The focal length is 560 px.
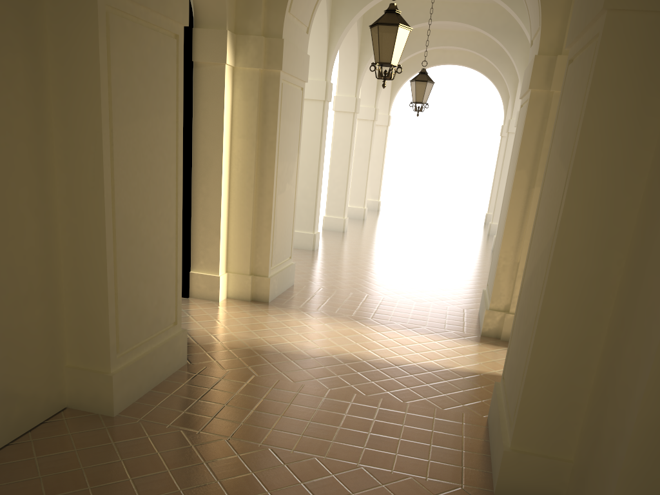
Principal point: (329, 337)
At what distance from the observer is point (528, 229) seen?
8.19 meters

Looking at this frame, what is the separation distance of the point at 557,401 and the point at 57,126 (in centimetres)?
459

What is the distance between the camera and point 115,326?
5.18 metres

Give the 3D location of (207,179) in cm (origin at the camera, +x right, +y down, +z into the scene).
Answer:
(-190, -245, 873)

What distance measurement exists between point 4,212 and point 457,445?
171 inches

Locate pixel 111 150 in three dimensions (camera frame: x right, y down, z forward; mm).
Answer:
(-1840, -1573, 4746)

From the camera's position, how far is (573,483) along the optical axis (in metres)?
4.34

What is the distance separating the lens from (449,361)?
7.59 m

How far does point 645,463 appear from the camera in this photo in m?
3.35

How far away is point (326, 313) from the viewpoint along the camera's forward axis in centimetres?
921

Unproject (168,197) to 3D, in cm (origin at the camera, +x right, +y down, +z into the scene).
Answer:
(-165, -143, 576)

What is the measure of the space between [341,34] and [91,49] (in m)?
9.92

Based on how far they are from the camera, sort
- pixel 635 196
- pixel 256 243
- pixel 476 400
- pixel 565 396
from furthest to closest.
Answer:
pixel 256 243
pixel 476 400
pixel 565 396
pixel 635 196

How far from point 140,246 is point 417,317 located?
529cm

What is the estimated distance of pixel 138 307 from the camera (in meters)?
5.53

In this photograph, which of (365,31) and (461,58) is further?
(461,58)

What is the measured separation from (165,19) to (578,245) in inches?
164

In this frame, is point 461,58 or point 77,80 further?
point 461,58

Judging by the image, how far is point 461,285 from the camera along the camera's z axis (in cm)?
1214

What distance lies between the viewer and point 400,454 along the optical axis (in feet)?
16.9

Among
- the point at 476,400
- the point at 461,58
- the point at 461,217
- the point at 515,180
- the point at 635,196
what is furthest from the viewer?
the point at 461,217

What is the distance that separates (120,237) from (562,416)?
13.2ft

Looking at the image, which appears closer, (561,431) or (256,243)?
(561,431)
